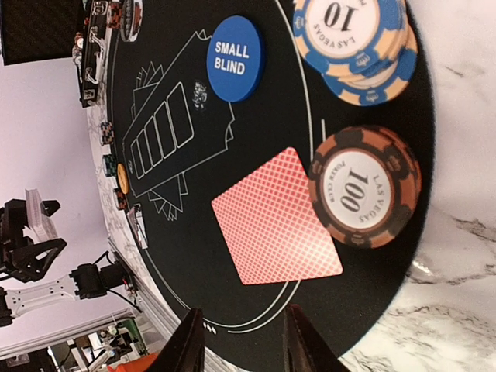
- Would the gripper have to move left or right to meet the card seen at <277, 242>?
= right
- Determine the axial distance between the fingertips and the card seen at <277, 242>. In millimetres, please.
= 52
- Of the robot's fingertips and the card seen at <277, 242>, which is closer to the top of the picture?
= the card seen at <277, 242>
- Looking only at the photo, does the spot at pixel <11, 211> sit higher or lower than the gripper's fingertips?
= higher
